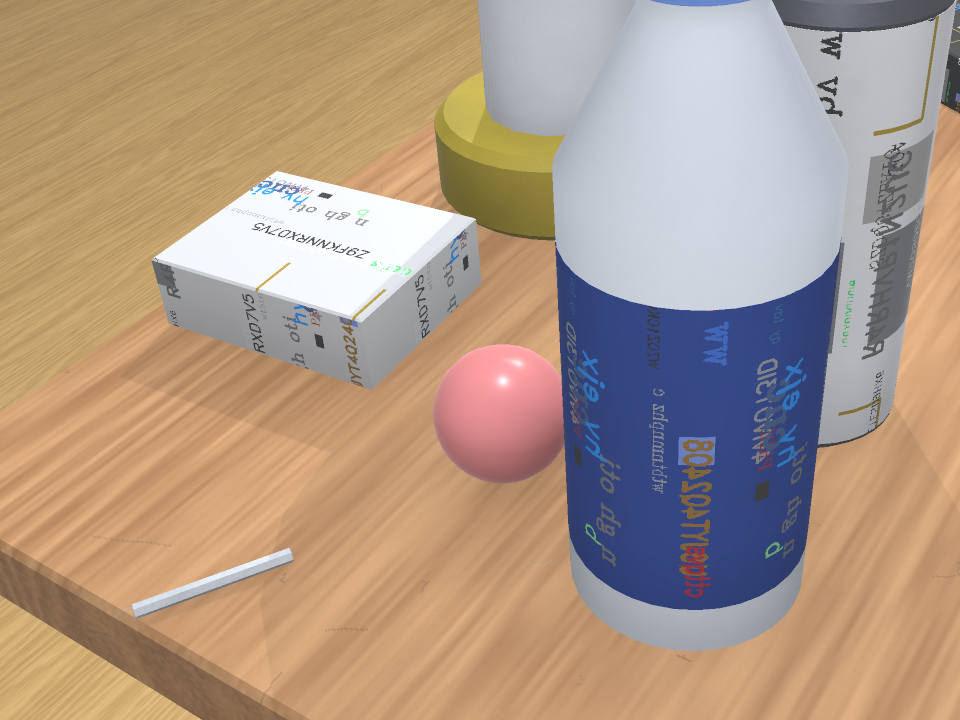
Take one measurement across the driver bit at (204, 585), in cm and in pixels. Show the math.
True span ≈ 4.4 cm
Edges: (133, 612), (291, 554)
Span in pixels = √((291 - 133)² + (612 - 554)²) = 168 px
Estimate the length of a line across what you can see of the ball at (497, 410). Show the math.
True span ≈ 3.8 cm
Edges: (494, 345), (501, 482)
Span in pixels = √((501 - 494)² + (482 - 345)²) = 137 px
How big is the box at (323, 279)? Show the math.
True span ≈ 10.0 cm
Edges: (173, 244), (453, 310)
Span in pixels = √((453 - 173)² + (310 - 244)²) = 288 px
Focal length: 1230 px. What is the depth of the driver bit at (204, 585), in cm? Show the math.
Depth = focal length × true span / span in pixels = 1230 × 4.4 / 168 = 32.2 cm
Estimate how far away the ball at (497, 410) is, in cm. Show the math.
Depth = focal length × true span / span in pixels = 1230 × 3.8 / 137 = 34.1 cm
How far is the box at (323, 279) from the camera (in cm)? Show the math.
Depth = focal length × true span / span in pixels = 1230 × 10.0 / 288 = 42.7 cm
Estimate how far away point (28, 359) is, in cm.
176.7
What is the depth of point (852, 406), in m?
0.348
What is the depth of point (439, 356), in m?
0.412
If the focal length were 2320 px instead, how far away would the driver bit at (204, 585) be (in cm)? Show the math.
Depth = focal length × true span / span in pixels = 2320 × 4.4 / 168 = 60.8 cm
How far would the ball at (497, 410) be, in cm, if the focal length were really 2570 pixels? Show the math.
Depth = focal length × true span / span in pixels = 2570 × 3.8 / 137 = 71.3 cm
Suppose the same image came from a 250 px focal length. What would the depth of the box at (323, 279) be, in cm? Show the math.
Depth = focal length × true span / span in pixels = 250 × 10.0 / 288 = 8.7 cm
